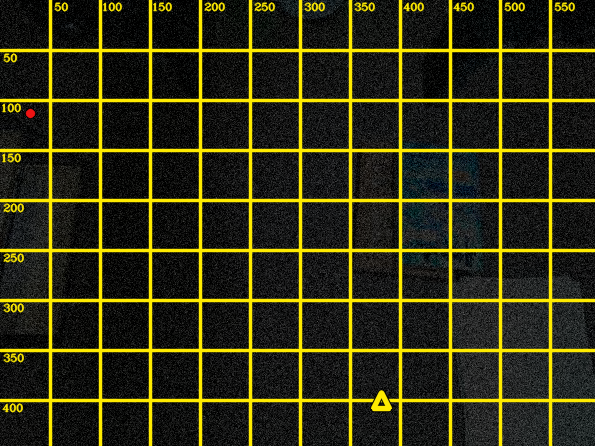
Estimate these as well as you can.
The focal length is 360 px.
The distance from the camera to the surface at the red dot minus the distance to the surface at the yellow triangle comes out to 8.8 centimetres.
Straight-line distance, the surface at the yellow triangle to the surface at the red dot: 79.3 centimetres.
